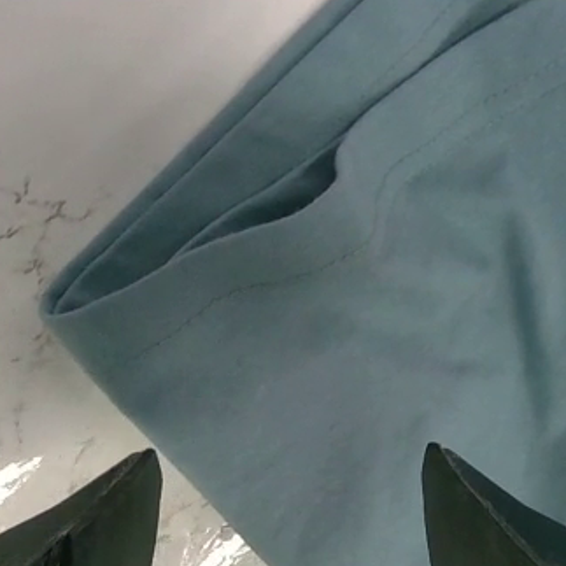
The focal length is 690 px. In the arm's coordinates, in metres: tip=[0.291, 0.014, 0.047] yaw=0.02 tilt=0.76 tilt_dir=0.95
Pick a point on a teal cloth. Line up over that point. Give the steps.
Teal cloth: pixel (517, 218)
Where the gripper would land: (223, 422)
Gap right in the image: about 0.099 m
Gap up in the image: about 0.048 m
Image right, in the arm's axes = (cos(yaw), sin(yaw)) = (cos(0.02), sin(0.02)) = (1.000, 0.020)
Image up, in the arm's axes = (-sin(yaw), cos(yaw)) = (-0.020, 1.000)
Move = gap right * image right + gap up * image up = 0.099 * (1.000, 0.020) + 0.048 * (-0.020, 1.000) = (0.098, 0.050) m
Goal = tip + move = (0.291, 0.014) + (0.098, 0.050) = (0.389, 0.064) m
Length of the move = sqrt(0.098^2 + 0.050^2) = 0.110 m
Already lined up (within 0.02 m)? 0.110 >= 0.02, so no
